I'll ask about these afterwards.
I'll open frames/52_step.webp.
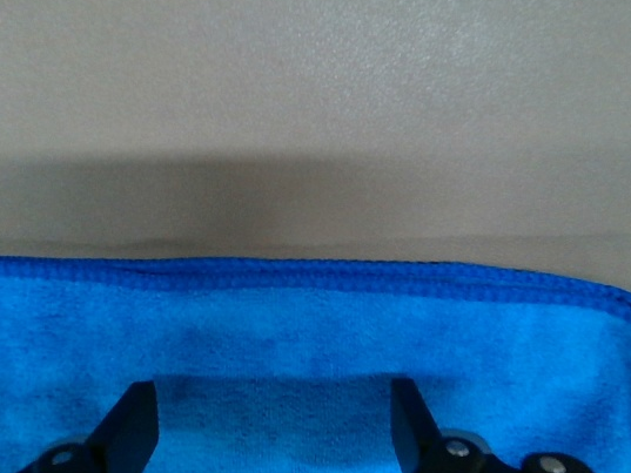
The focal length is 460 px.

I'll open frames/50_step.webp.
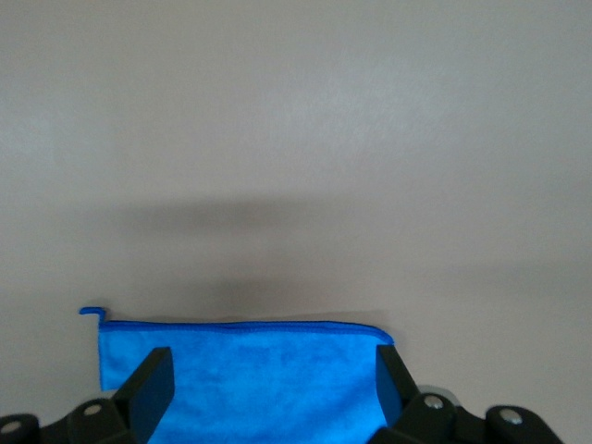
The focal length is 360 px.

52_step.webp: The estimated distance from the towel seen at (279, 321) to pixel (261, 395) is 0.028 m.
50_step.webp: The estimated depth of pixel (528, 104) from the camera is 0.308 m.
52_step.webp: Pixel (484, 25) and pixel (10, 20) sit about 0.134 m from each other.
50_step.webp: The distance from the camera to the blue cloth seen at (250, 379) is 0.360 m.
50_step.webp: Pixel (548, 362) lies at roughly 0.350 m from the camera.
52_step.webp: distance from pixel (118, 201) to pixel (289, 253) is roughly 0.055 m
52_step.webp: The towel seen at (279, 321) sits 0.144 m from the camera.
